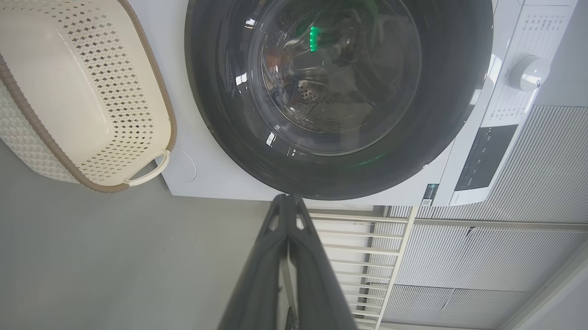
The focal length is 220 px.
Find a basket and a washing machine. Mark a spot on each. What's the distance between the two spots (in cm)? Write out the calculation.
Basket: at (88, 122), depth ≈ 40.2 cm
Washing machine: at (352, 101), depth ≈ 41.4 cm
Offset in the image plane ≈ 49.2 cm
Depth offset = 41.4 - 40.2 = 1.2 cm
Distance = √(offset in the image plane² + depth offset²) = √(49.2² + 1.2²) = 49.2 cm
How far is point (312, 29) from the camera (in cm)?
37.5
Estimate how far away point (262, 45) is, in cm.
39.0
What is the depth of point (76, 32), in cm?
35.0
